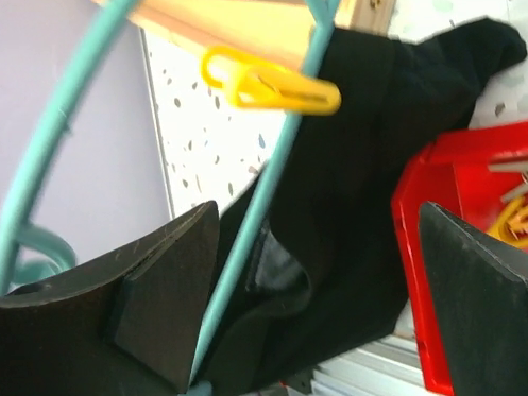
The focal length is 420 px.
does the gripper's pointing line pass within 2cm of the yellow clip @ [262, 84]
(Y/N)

N

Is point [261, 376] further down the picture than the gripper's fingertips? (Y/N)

Y.

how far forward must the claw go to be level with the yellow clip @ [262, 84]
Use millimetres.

The yellow clip @ [262, 84]: 33mm.

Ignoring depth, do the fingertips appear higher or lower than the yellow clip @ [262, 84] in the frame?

In the frame, the fingertips appear lower than the yellow clip @ [262, 84].

